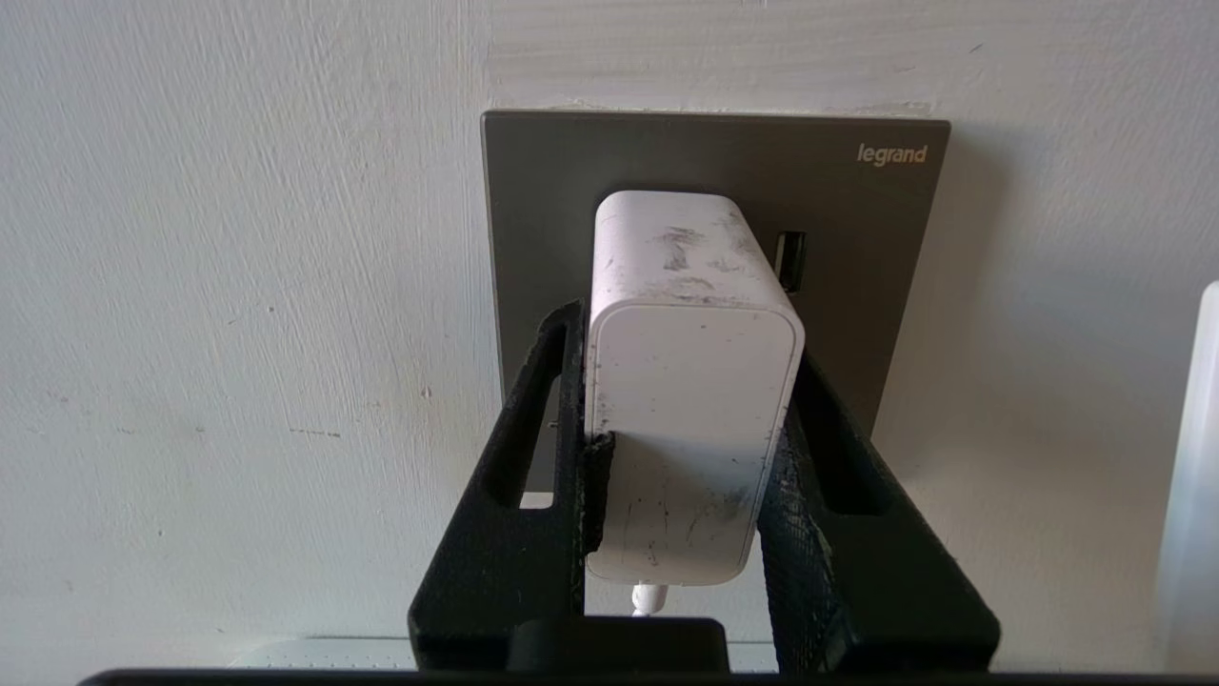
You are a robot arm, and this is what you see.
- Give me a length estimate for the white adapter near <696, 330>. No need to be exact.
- 75 mm
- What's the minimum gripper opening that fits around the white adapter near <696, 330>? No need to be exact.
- 31 mm
